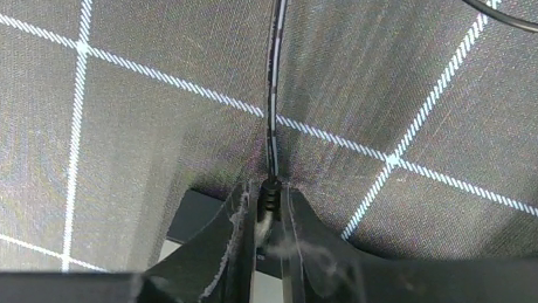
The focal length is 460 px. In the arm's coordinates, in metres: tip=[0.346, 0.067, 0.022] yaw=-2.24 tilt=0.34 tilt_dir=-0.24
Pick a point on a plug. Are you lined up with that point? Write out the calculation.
Plug: at (268, 197)
Going straight down, the gripper lands at: (272, 177)
Error right in the picture ≈ -0.001 m
Error up in the picture ≈ -0.002 m
Picture right, in the arm's axes = (cos(yaw), sin(yaw)) = (cos(-2.24), sin(-2.24)) = (-0.620, -0.784)
Picture up, in the arm's axes = (-sin(yaw), cos(yaw)) = (0.784, -0.620)
Move = error right × picture right + error up × picture up = -0.001 × (-0.620, -0.784) + (-0.002) × (0.784, -0.620) = (-0.001, 0.002) m
Target = tip + move = (0.346, 0.067) + (-0.001, 0.002) = (0.345, 0.069) m
Distance to move = √((-0.001)² + 0.002²) = 0.002 m
Lined up (within 0.02 m)? 0.002 < 0.02, so yes
